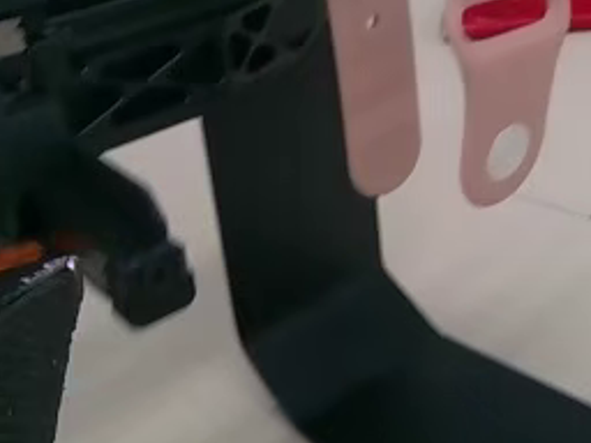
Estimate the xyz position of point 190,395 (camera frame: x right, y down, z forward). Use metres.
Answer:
(-0.028, 0.047, 0.245)

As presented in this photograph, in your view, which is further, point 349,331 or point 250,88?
point 349,331

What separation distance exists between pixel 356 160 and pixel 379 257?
0.245 ft

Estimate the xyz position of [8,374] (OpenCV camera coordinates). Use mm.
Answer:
(-25, 13, 78)

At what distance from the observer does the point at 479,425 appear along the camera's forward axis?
0.712ft

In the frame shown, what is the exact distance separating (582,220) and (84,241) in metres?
0.198

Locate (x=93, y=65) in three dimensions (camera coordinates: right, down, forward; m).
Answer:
(-0.034, -0.026, 0.153)

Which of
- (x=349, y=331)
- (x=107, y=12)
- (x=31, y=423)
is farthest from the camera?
(x=349, y=331)

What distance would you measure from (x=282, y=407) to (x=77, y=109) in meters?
0.109

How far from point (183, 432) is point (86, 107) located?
0.354 feet

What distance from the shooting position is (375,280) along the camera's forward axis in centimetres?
25.4

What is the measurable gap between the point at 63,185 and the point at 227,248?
7.9 centimetres

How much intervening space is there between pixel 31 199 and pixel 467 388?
0.413 feet

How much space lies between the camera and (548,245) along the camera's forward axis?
0.286 meters

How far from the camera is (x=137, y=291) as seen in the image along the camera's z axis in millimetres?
144

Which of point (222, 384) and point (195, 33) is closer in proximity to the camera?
point (195, 33)

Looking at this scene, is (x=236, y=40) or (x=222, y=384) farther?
(x=222, y=384)

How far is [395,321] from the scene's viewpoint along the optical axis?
0.250 meters

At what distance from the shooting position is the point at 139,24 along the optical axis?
0.158 meters

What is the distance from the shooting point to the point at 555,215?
301 millimetres

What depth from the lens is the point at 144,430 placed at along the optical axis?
0.772 feet

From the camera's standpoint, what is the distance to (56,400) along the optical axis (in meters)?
0.092

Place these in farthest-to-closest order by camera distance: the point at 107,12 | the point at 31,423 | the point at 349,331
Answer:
the point at 349,331 > the point at 107,12 > the point at 31,423
